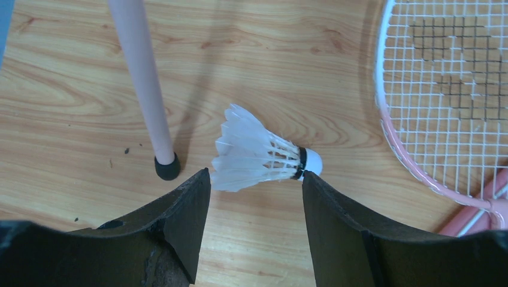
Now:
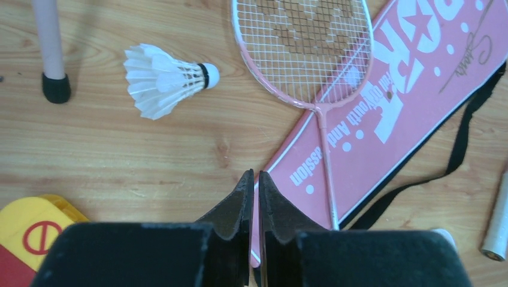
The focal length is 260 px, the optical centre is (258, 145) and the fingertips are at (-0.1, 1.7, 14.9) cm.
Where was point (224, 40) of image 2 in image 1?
[358, 97]
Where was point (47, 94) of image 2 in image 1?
[159, 174]
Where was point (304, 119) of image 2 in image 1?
[468, 217]
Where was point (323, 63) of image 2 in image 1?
out of view
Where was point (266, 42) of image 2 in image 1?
[423, 104]
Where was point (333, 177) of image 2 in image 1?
out of view
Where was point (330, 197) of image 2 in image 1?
out of view
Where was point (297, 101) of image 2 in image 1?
[459, 197]
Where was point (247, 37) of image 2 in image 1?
[392, 98]
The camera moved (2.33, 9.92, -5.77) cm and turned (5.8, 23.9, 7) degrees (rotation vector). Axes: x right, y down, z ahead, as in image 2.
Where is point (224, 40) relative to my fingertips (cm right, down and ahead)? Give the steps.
In image 1: (358, 97)
Lens distortion: small
Without the rotation = (358, 97) rotated by (-5.8, -23.9, -7) degrees = (240, 122)
Shift in y = 122 - 40 = 82 px
Pixels from centre = 122 - 145 = -23 px
Depth = (focal length * move down - pixels from centre * move ahead) / shift = (260 * 9.92 - (-23) * (-5.77)) / 82 = (2579.2 - 132.71) / 82 = 2446.49 / 82 = 29.8 cm
Right of the camera ≈ -4.0 cm
Down from the camera ≈ -12.2 cm
Offset = (right, down, depth) - fingertips = (-4.0, -12.2, 29.8) - (-0.1, 1.7, 14.9) = (-3.9, -13.9, 14.9) cm
Would closing now pinch that exact spot? no
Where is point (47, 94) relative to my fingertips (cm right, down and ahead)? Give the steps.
In image 1: (159, 174)
Lens distortion: small
Without the rotation = (159, 174) rotated by (-5.8, -23.9, -7) degrees = (4, 239)
Shift in y = 239 - 94 = 145 px
Pixels from centre = 239 - 145 = 94 px
Depth = (focal length * move down - pixels from centre * move ahead) / shift = (260 * 9.92 - 94 * (-5.77)) / 145 = (2579.2 - (-542.38)) / 145 = 3121.58 / 145 = 21.5 cm
Right of the camera ≈ -17.8 cm
Down from the camera ≈ -4.4 cm
Offset = (right, down, depth) - fingertips = (-17.8, -4.4, 21.5) - (-0.1, 1.7, 14.9) = (-17.7, -6.1, 6.6) cm
Would closing now pinch that exact spot? no
